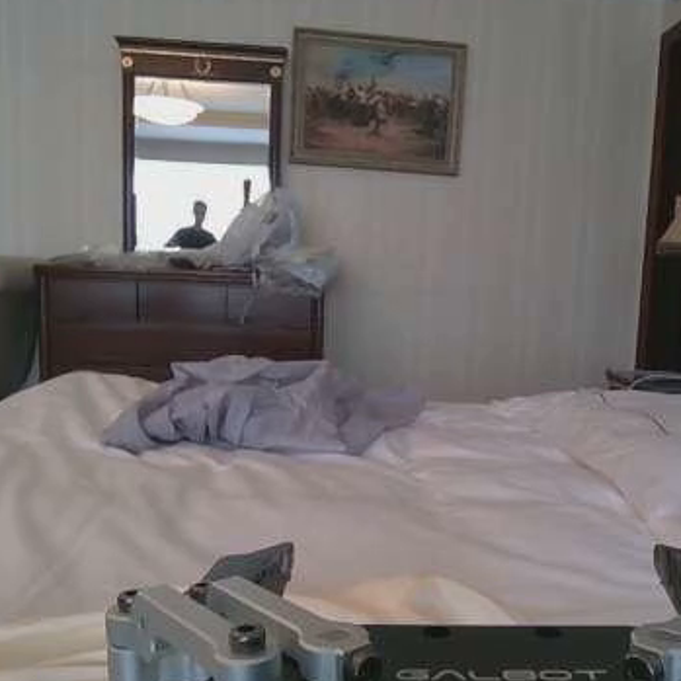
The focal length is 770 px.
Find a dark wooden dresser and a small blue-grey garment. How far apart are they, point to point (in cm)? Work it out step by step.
Dark wooden dresser: at (120, 320), depth ~ 310.9 cm
Small blue-grey garment: at (233, 402), depth ~ 121.1 cm
Gap across the image ~ 101.0 cm
Depth gap = 310.9 - 121.1 = 189.8 cm
Straight-line distance = sqrt(gap across the image**2 + depth gap**2) = sqrt(101.0**2 + 189.8**2) = 215.0 cm
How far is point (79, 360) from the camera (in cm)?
309.9
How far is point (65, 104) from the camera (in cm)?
341.2
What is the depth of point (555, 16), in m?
3.615
